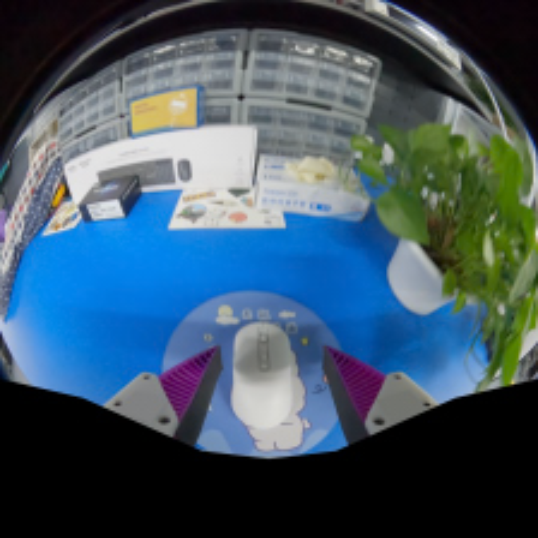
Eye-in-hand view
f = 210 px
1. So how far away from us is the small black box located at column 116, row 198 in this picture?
Around 0.310 metres
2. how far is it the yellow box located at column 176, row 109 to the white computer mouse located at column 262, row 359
Around 0.417 metres
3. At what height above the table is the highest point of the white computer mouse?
Around 0.039 metres
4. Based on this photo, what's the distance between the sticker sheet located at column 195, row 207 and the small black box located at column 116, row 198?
Around 0.171 metres
